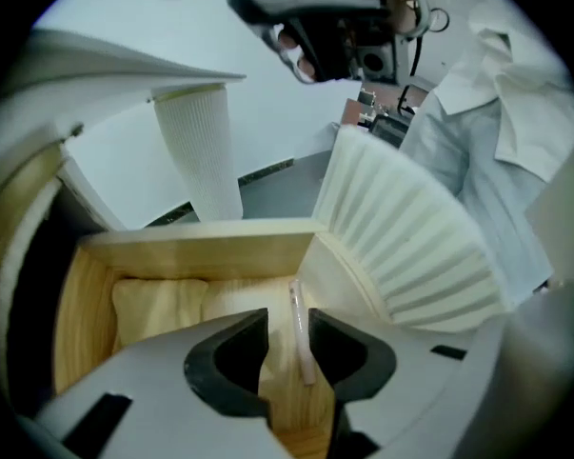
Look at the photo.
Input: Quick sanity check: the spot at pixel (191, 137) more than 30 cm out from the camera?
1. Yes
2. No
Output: 1
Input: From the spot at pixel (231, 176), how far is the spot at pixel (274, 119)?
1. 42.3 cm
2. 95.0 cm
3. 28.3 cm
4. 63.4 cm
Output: 4
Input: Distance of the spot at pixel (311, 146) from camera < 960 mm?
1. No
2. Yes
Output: 1
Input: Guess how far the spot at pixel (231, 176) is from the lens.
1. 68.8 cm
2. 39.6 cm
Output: 1
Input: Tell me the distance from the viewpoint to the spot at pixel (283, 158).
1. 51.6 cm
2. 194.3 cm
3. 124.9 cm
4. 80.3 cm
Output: 3
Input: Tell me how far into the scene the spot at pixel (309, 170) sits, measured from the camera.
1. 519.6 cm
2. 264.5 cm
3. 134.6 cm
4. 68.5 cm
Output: 3
